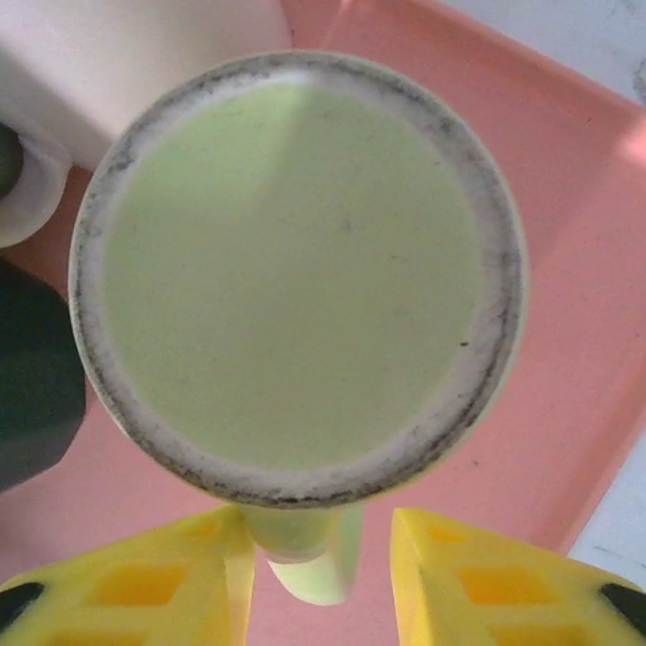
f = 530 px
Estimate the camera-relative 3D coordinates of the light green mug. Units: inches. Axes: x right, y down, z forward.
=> (-0.1, -0.3, 2.6)
